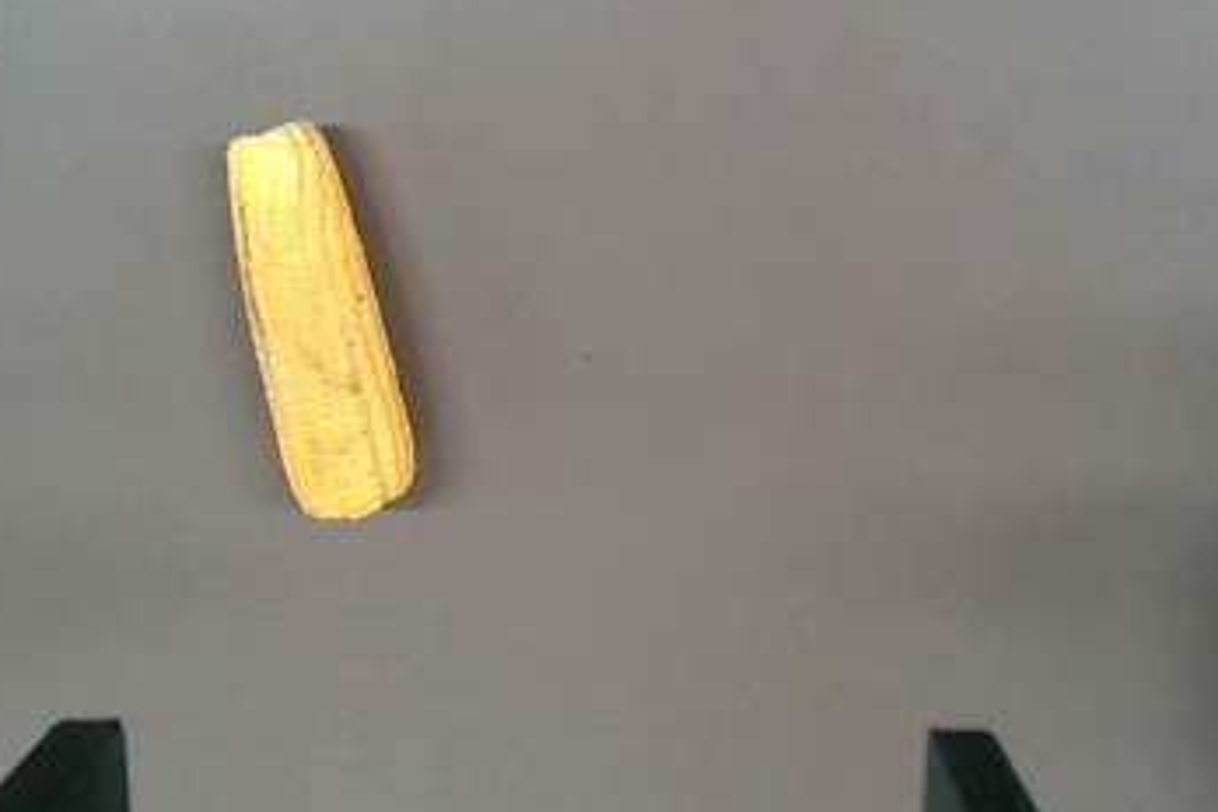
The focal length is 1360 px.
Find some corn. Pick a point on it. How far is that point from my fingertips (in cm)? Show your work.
Where the fingertips would meet: at (539, 761), depth ≈ 16.4 cm
Corn: at (306, 271), depth ≈ 51.1 cm
Forward = object depth - fingertip depth = 51.1 - 16.4 = 34.7 cm
Right of the fingertips ≈ -11.1 cm
Down from the fingertips ≈ -5.8 cm
Distance = √(forward² + right² + down²) = √(34.7² + (-11.1)² + (-5.8)²) = 36.9 cm
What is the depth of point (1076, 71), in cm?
52.6
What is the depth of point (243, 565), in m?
0.575
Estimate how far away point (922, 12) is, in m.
0.526
